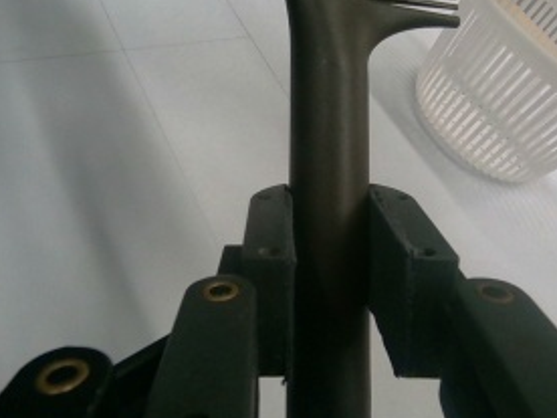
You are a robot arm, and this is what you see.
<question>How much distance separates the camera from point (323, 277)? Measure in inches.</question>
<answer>Roughly 3.3 inches.</answer>
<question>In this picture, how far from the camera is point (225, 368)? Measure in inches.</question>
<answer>Roughly 2.2 inches.</answer>
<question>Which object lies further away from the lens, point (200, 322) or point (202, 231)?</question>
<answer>Point (202, 231).</answer>
